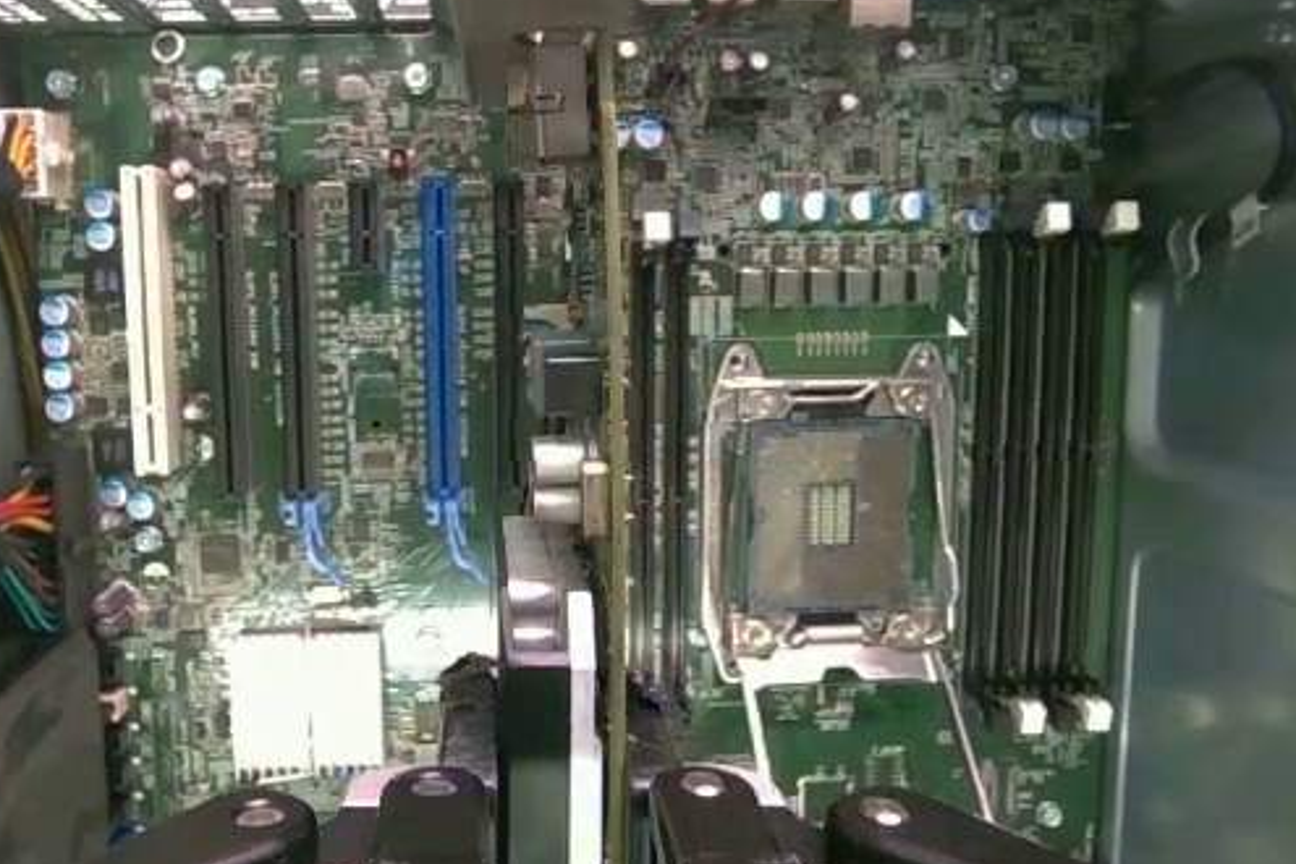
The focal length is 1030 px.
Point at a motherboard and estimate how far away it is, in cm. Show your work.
Location: (312, 273)
Opposite edges: (48, 368), (1115, 406)
Apparent span = √((1115 - 48)² + (406 - 368)²) = 1068 px
Real span ≈ 31.5 cm
Distance from the camera = focal length × real span / apparent span = 1030 × 31.5 / 1068 = 30.4 cm
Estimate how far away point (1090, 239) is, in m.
0.30
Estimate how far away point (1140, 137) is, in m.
0.30
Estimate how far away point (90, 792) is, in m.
0.28
